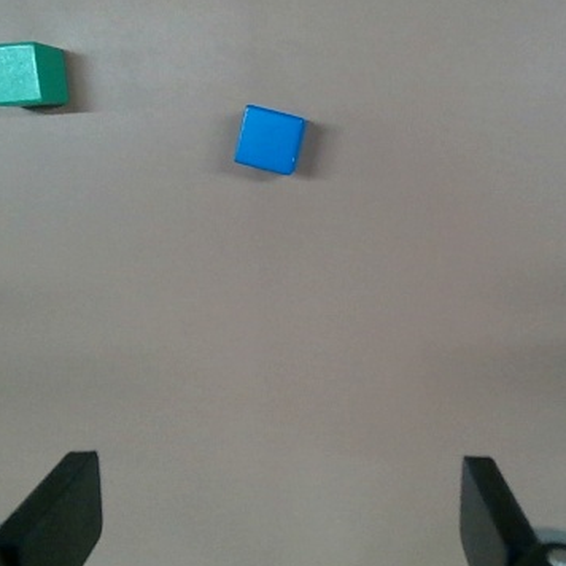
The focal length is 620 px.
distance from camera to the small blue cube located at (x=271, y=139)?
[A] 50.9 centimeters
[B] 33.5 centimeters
[A]
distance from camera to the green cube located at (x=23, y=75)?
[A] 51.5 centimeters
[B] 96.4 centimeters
[A]
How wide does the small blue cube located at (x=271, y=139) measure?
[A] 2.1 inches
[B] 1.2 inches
[A]
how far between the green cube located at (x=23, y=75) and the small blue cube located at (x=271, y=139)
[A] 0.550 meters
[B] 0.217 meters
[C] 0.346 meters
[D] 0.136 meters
[B]
